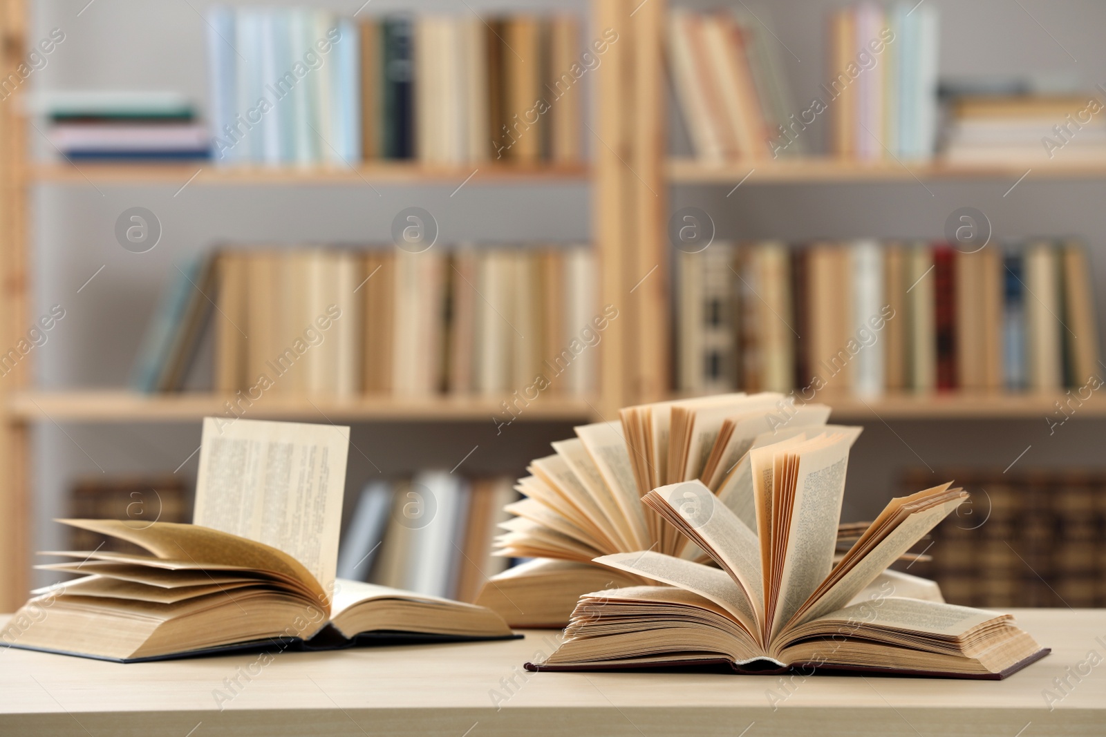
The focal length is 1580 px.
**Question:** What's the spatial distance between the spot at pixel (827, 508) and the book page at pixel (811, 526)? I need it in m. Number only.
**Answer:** 0.02

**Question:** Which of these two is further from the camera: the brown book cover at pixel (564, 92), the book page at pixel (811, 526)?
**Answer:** brown book cover

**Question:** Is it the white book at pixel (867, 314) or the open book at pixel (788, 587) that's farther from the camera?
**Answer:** white book

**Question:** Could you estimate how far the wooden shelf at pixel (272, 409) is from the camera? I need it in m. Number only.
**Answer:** 1.89

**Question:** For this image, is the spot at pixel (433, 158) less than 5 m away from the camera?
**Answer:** Yes

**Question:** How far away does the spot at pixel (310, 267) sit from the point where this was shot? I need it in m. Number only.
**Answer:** 1.93

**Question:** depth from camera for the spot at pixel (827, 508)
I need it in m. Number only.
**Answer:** 1.01

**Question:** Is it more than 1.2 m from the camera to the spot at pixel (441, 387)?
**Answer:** Yes

